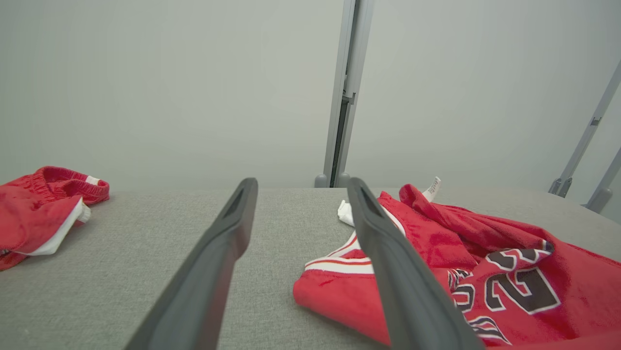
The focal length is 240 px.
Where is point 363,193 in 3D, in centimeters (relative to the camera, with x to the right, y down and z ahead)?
(2.1, 1.0, 9.4)

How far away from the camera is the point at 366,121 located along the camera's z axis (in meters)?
0.737

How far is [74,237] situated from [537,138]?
1.280 meters

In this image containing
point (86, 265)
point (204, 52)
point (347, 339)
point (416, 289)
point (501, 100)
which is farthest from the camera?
point (501, 100)

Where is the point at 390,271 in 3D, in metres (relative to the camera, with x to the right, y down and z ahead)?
(0.023, 0.029, 0.066)

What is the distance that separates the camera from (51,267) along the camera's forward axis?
0.771ft

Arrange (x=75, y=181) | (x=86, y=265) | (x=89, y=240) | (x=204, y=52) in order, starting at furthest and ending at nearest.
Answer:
1. (x=204, y=52)
2. (x=75, y=181)
3. (x=89, y=240)
4. (x=86, y=265)

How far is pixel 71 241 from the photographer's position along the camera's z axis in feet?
0.892

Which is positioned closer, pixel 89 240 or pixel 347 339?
pixel 347 339

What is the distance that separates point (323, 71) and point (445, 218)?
0.501 meters

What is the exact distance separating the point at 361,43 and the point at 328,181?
41.7 cm

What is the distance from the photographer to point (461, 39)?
67.1cm

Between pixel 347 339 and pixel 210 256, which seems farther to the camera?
pixel 347 339

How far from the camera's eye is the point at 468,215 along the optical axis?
0.273 meters

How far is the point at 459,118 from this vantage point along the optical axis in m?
0.775

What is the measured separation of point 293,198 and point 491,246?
0.908ft

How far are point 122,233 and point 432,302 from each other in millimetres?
355

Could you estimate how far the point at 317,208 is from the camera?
0.373 meters

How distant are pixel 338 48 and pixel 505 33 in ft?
1.685

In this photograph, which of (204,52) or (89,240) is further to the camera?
(204,52)

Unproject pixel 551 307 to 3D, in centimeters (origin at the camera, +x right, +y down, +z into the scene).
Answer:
(22.2, 12.7, 20.4)

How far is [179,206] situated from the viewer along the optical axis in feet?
1.186

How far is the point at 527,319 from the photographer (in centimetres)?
20.4
